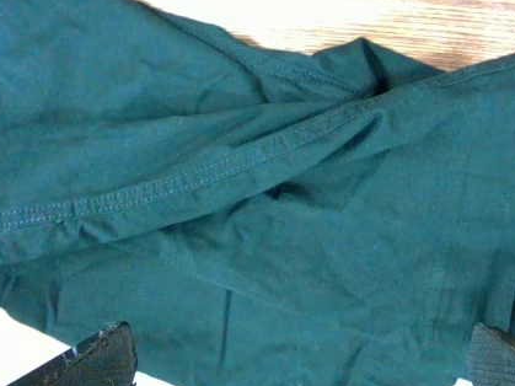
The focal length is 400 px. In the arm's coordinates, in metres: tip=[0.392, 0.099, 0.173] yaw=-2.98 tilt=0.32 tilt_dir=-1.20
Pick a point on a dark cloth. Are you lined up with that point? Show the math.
Dark cloth: at (302, 209)
Going straight down, the gripper lands at: (329, 224)
Error right in the picture ≈ -0.017 m
Error up in the picture ≈ 0.010 m
Picture right, in the arm's axes = (cos(yaw), sin(yaw)) = (cos(-2.98), sin(-2.98)) = (-0.987, -0.161)
Picture up, in the arm's axes = (-sin(yaw), cos(yaw)) = (0.161, -0.987)
Move = error right * picture right + error up * picture up = -0.017 * (-0.987, -0.161) + 0.010 * (0.161, -0.987) = (0.018, -0.007) m
Goal = tip + move = (0.392, 0.099) + (0.018, -0.007) = (0.410, 0.092) m
Distance to move = sqrt(0.018^2 + (-0.007)^2) = 0.019 m
Lined up (within 0.02 m)? 0.019 < 0.02, so yes
